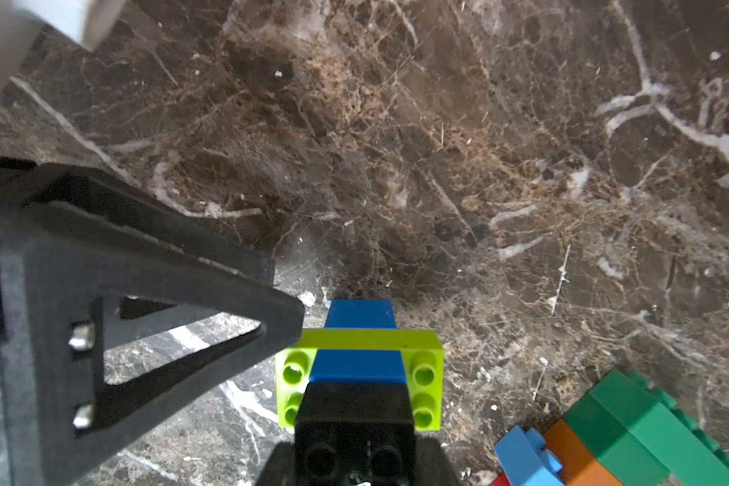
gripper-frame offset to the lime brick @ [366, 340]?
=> 3 millimetres to the right / 1 millimetre up / 47 millimetres forward
